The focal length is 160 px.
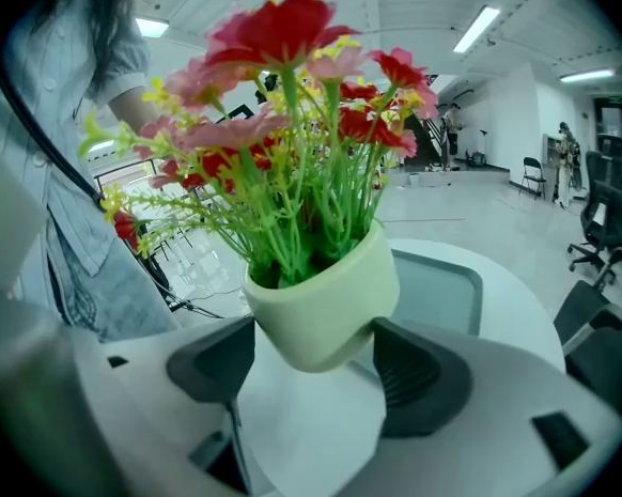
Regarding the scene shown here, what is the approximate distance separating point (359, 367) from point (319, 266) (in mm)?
174

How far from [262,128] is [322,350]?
10.6cm

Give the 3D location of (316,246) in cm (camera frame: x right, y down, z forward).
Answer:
(0.3, -0.1, 8.5)

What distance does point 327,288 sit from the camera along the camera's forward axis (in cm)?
6.9

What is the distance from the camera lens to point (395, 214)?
2151mm

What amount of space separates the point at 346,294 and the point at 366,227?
0.125ft

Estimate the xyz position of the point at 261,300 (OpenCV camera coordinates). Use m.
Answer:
(-0.024, 0.026, 0.076)

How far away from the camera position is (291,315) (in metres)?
0.07

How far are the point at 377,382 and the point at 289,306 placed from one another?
6.98 inches

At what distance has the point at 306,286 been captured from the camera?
0.07 meters

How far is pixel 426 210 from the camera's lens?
205.8cm

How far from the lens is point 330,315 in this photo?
0.07 meters

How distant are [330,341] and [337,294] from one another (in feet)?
0.10

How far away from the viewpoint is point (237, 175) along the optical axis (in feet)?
0.19

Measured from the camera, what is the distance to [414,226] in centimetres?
181.0

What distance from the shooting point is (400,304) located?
23.5 centimetres

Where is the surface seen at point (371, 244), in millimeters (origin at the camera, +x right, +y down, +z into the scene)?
(30, -2, 78)

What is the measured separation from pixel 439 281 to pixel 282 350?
296 millimetres
